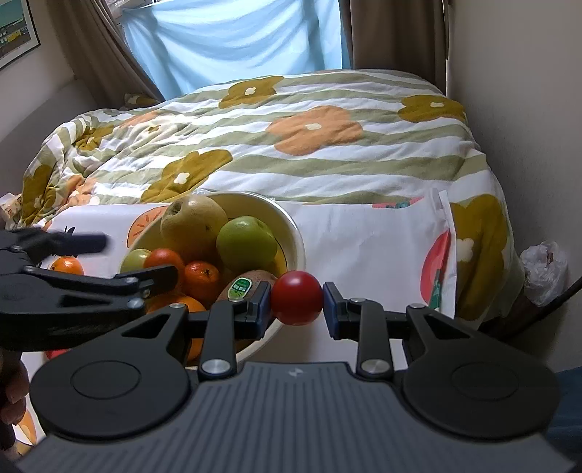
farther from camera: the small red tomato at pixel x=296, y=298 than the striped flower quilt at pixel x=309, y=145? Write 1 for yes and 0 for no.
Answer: 0
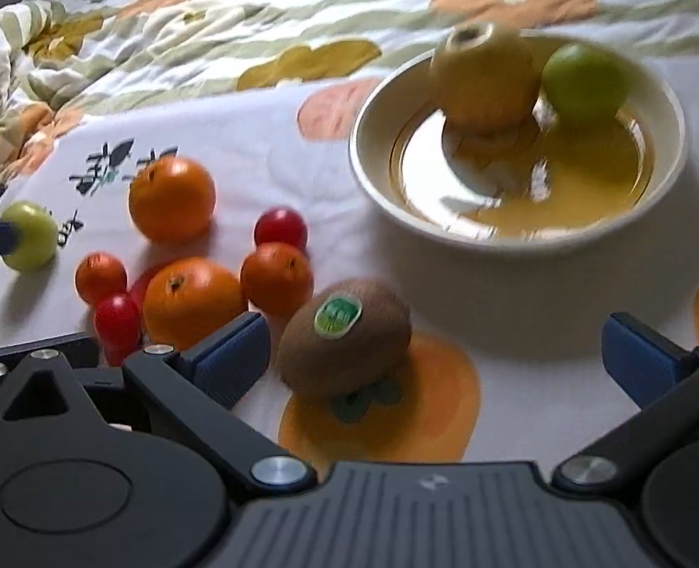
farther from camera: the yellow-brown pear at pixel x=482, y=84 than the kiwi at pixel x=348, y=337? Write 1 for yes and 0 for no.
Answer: 1
